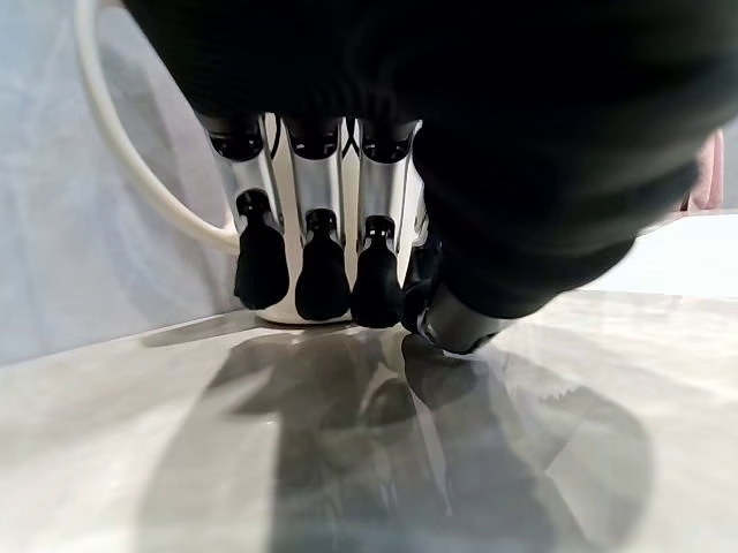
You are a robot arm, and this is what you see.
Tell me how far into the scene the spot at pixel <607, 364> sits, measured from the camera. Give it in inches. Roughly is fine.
5 in

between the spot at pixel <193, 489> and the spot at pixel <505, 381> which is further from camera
the spot at pixel <505, 381>

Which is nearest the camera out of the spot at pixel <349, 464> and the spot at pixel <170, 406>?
the spot at pixel <349, 464>

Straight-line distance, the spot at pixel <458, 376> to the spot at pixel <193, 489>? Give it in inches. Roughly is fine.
3 in

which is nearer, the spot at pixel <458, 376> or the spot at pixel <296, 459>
the spot at pixel <296, 459>

